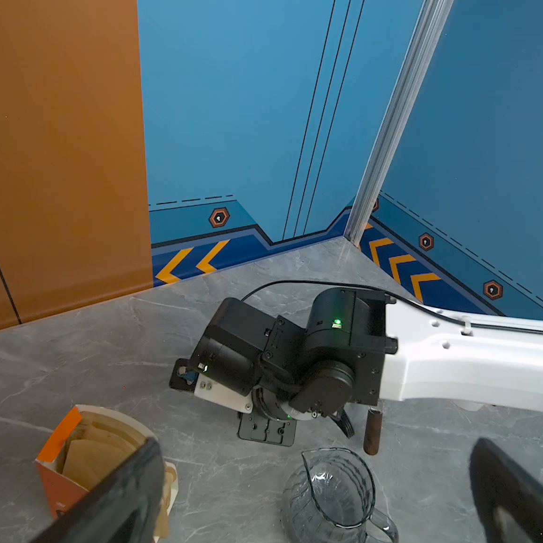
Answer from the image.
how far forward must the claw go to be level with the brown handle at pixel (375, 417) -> The brown handle at pixel (375, 417) is 25.0 cm ahead.
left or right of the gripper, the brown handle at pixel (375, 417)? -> For the brown handle at pixel (375, 417), it's right.
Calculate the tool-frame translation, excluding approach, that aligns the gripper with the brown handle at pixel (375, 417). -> Aligning the claw with the brown handle at pixel (375, 417) in the gripper's own frame takes 8.3 cm right and 27.3 cm down.
